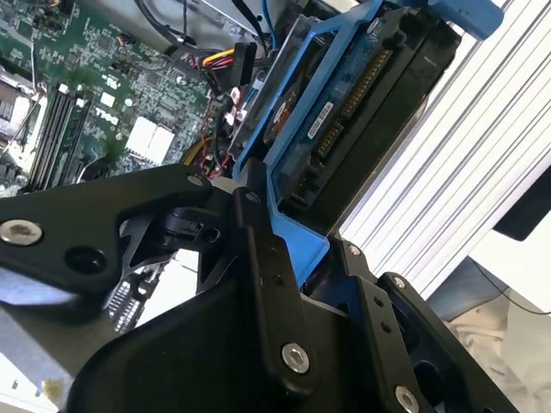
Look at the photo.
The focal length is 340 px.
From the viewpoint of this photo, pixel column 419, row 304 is 107 millimeters away.
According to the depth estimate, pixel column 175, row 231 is 100 millimeters from the camera.
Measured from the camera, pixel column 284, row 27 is 271 millimeters away.
